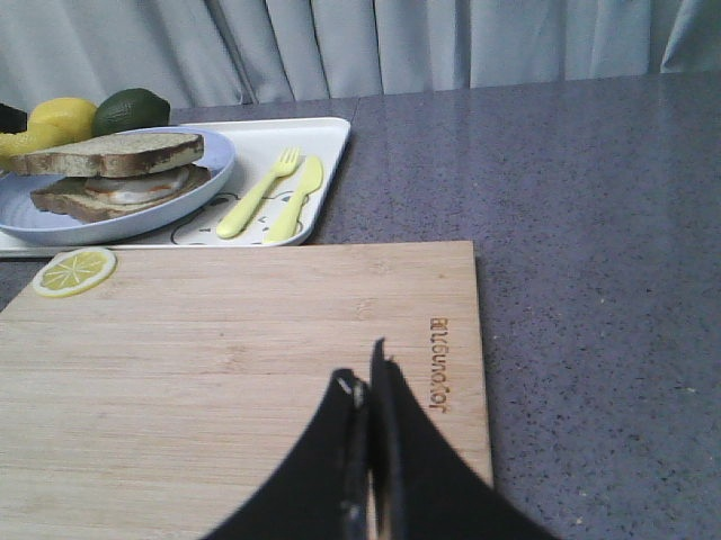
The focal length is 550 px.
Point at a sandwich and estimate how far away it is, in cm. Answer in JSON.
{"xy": [118, 174], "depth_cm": 45.3}
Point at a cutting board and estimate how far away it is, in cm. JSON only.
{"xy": [159, 388], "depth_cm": 31.5}
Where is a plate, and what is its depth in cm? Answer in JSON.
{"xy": [101, 231], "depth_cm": 44.5}
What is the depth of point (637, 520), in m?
0.241
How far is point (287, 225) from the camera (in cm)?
46.3
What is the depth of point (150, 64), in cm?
74.9
